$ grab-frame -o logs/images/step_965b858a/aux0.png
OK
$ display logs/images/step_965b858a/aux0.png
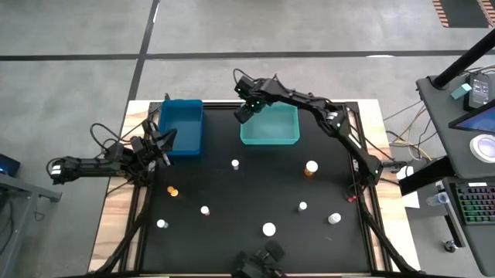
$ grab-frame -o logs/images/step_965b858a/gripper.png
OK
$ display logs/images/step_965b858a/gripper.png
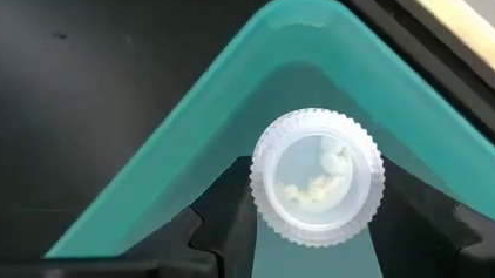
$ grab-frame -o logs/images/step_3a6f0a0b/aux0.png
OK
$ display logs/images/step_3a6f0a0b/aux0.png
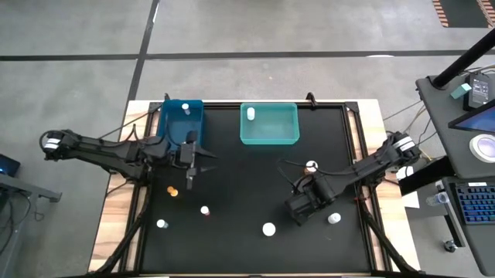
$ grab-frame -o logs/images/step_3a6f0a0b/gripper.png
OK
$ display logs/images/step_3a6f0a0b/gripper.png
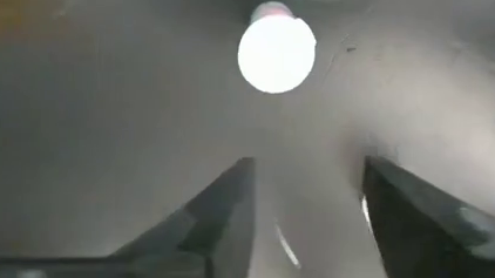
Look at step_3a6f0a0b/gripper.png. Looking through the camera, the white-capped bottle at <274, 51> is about 125 mm away.
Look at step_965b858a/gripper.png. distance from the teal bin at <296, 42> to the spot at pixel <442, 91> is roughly 67 mm
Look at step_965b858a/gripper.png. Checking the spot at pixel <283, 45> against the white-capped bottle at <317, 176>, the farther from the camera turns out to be the spot at pixel <283, 45>.
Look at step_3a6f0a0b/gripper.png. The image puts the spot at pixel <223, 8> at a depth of 191 mm.
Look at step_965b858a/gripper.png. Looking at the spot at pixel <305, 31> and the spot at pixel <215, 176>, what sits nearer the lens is the spot at pixel <305, 31>.
